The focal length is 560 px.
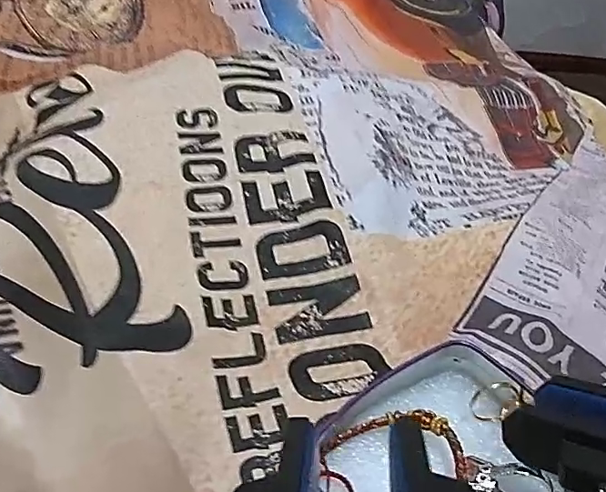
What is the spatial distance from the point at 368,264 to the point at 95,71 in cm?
25.5

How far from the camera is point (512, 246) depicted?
271mm

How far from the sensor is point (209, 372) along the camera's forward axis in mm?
211

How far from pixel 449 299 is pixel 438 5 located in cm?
52.9

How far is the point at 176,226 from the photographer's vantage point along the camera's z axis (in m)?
0.256

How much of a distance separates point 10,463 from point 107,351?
62 millimetres

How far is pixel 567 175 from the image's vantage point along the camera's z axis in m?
0.354

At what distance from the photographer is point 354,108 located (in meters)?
0.333

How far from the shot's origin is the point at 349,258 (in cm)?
25.3

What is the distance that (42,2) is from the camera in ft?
1.445

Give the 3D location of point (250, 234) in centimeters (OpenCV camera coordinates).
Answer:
(-2.5, -0.6, 26.2)

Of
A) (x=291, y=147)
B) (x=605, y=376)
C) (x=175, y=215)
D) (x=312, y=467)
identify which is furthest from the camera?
(x=291, y=147)

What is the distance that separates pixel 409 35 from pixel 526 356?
0.473m

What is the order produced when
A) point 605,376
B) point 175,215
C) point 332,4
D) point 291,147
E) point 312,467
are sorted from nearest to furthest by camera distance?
point 312,467, point 605,376, point 175,215, point 291,147, point 332,4

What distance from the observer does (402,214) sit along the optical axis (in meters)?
0.280

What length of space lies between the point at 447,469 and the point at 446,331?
0.090 meters

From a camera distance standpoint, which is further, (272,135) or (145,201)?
(272,135)

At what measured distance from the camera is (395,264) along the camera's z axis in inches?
9.90

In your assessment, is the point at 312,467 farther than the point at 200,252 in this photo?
No

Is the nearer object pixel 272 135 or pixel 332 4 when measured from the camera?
pixel 272 135

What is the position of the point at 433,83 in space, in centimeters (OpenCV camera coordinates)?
(10.0, -13.0, 42.1)

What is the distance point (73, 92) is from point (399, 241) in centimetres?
24.2

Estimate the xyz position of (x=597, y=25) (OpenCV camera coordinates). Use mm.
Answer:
(1091, -869, 1804)
